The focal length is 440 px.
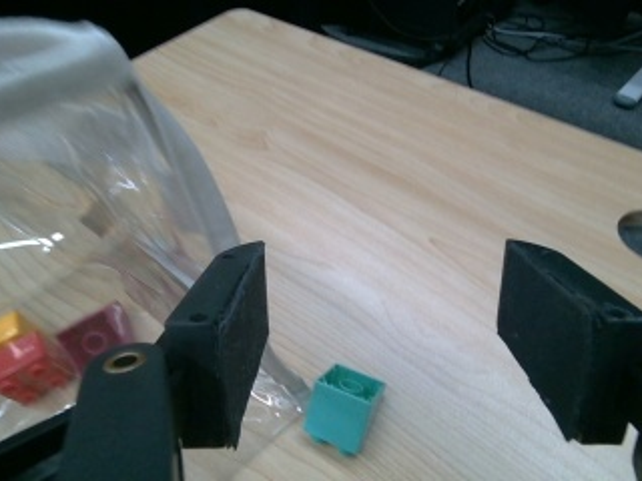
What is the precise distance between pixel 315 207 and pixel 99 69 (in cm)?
25.0

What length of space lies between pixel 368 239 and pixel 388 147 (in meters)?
0.10

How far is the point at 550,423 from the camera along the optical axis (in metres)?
0.23

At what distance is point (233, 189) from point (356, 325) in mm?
162

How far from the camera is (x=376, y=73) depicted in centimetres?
45.5

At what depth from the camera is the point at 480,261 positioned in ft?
0.97

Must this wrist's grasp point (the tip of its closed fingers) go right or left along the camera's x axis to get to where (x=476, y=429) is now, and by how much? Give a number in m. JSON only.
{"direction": "right", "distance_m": 0.068}

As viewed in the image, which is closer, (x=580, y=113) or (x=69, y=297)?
(x=69, y=297)

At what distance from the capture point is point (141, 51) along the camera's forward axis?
4.475 ft

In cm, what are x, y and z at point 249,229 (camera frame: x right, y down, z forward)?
(-5.4, -0.8, 33.6)

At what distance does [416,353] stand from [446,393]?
1.12 inches

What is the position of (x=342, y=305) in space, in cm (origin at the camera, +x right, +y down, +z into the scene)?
(1.4, 4.3, 28.5)

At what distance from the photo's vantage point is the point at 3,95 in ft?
0.30

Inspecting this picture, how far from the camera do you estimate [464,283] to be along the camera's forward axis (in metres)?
0.28

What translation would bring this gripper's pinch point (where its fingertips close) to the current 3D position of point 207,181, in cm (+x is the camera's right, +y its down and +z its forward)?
(-4.8, -2.4, 1.6)

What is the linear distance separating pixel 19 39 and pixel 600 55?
1.93 m

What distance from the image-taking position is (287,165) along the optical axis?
377 mm

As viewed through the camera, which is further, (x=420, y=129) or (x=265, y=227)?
(x=420, y=129)

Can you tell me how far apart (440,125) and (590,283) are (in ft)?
1.12

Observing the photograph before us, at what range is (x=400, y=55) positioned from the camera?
1.63 m

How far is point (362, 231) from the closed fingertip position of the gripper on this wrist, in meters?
0.21

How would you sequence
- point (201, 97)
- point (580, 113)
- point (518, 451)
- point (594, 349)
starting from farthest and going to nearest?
1. point (580, 113)
2. point (201, 97)
3. point (518, 451)
4. point (594, 349)

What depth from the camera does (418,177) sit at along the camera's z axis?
352 millimetres

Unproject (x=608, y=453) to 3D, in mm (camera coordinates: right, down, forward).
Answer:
(147, 109, 213)

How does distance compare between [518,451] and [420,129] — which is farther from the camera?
[420,129]

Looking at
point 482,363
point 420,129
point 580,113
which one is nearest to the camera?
point 482,363

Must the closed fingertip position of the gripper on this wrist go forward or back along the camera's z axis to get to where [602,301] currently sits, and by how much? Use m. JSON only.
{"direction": "back", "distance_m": 0.043}
